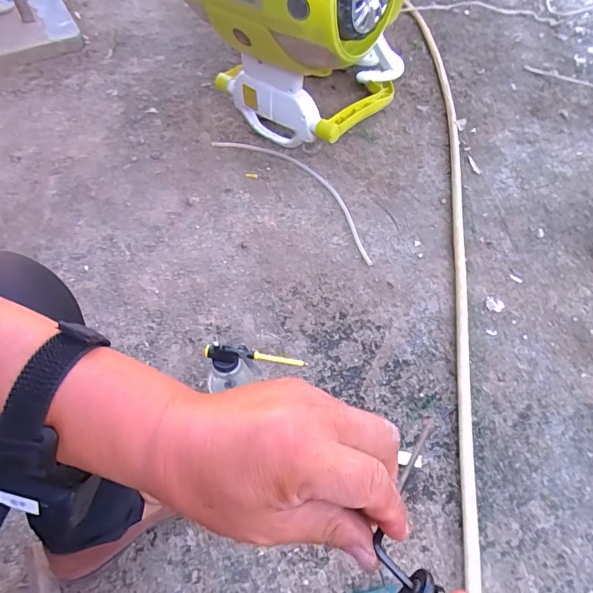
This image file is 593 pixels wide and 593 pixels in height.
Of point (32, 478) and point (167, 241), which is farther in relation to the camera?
point (167, 241)

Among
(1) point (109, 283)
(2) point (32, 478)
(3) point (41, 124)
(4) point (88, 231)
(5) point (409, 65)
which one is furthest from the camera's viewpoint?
(3) point (41, 124)

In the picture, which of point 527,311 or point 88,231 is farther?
point 88,231

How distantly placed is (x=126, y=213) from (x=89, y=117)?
49.5 centimetres

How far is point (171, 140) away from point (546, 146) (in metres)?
0.969

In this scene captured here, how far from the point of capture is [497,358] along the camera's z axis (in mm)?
804

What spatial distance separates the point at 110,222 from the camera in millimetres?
1093

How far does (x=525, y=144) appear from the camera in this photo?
1.061m

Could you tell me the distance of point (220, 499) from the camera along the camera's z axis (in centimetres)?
21.1

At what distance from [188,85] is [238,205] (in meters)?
0.577

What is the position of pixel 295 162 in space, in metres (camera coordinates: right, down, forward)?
(-0.002, -0.337, 1.113)

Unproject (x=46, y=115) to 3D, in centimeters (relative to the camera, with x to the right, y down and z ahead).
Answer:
(-79.9, -57.7, 141.0)

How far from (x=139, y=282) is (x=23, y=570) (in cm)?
54.5

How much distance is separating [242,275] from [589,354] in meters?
0.681

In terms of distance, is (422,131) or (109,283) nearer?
(109,283)

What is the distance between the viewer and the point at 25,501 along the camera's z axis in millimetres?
267

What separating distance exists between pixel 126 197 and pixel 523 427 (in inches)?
40.60

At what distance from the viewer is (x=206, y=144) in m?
1.205

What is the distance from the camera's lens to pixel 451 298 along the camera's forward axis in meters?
0.876

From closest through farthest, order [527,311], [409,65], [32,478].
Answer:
1. [32,478]
2. [527,311]
3. [409,65]

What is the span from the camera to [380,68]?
1.159 meters

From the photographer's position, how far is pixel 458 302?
0.864 m

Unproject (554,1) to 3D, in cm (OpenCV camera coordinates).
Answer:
(75.6, -86.3, 129.4)
